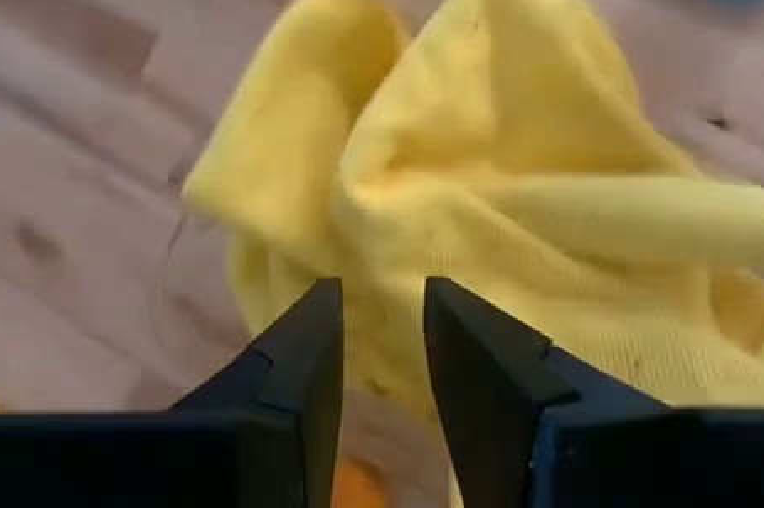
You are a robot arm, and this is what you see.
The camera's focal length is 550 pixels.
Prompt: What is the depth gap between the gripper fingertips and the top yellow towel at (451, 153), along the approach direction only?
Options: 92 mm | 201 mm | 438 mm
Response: 92 mm

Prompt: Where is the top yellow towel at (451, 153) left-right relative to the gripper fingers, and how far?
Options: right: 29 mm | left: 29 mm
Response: right: 29 mm

